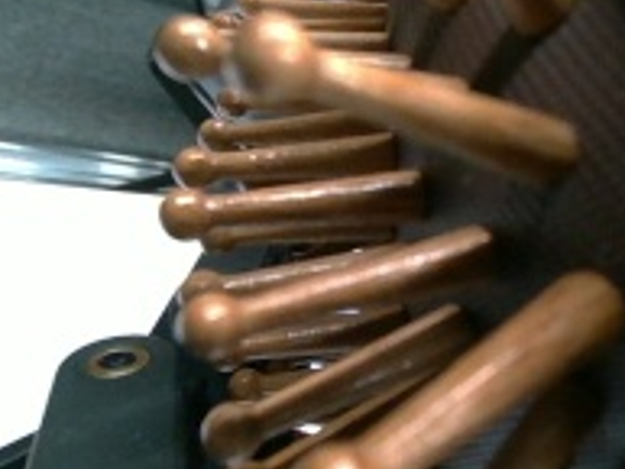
How far away does pixel (17,240) sit from the point where this was shot (centimeters)? Digits only.
Answer: 42.3
Estimate how far from the lens pixel (160,105) is. [centimeters] Digits only.
Answer: 157.6
From where the camera stands, is pixel (140,140) or pixel (144,8) closer?
Answer: pixel (140,140)
How far away does pixel (344,386) sit from the point where this was shot (centimeters)? Digits only.
Answer: 7.3
I'd like the distance from the camera to pixel (539,147). [centimeters] Digits only.
Answer: 6.1
Check whether the distance from the camera to pixel (620,105) is below 4 centimeters. Yes or no?
Answer: No.
How long would a straight line from pixel (160,105) to pixel (344,386) be (centimeters)? Digits only.
Answer: 156.5
